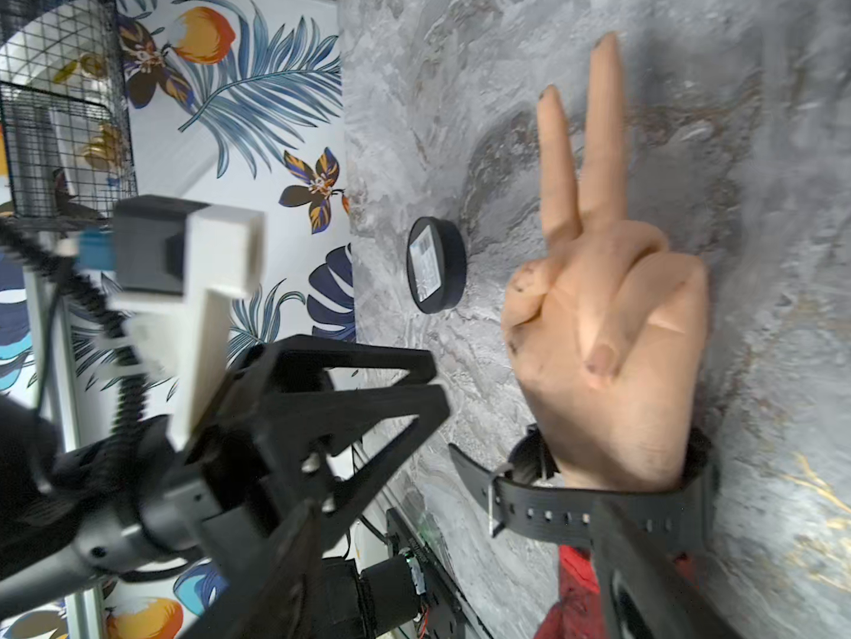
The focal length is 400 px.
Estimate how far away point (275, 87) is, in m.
0.63
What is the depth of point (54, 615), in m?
0.52
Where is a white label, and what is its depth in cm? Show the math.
Location: (424, 258)
Opposite edges: (419, 233), (430, 295)
Apparent size = √((430 - 419)² + (295 - 233)²) = 63 px
Actual size ≈ 5.4 cm
Depth = focal length · actual size / apparent size = 400 · 5.4 / 63 = 34.3 cm
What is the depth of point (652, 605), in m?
0.07
